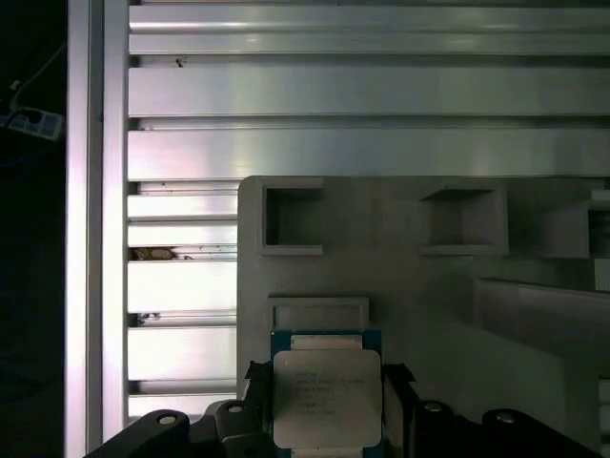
Query: Depth to the spot at (324, 104), please. I need it in inches. Use a full sentence.
Result: Looking through the camera, the spot at (324, 104) is about 9.2 in away.
Query: Camera distance of the chip at (328, 402), in inches? Use a full sentence.
Result: Seen from the camera, the chip at (328, 402) lies at a depth of 5.6 in.
Query: How far away does the spot at (533, 148) sit from the point where this was shot, in inches? Use a full sentence.
Result: The camera is separated from the spot at (533, 148) by 9.3 in.
Query: Give an estimate of the distance between the chip at (328, 402) and the spot at (299, 319). I need it in inches. Use a full sentence.
Result: The distance of the chip at (328, 402) from the spot at (299, 319) is about 2.8 in.
Query: Which one's nearer, the spot at (46, 411) or the spot at (139, 220)? Use a full sentence.
Result: Between the spot at (46, 411) and the spot at (139, 220), the one closer to the camera is the spot at (139, 220).
